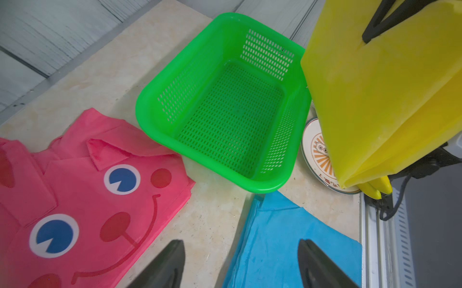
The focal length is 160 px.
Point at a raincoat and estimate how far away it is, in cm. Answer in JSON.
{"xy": [375, 99], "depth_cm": 18.1}
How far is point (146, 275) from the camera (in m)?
0.06
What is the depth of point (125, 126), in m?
0.30
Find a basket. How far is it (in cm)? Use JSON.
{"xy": [175, 99], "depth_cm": 30.7}
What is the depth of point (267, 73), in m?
0.44
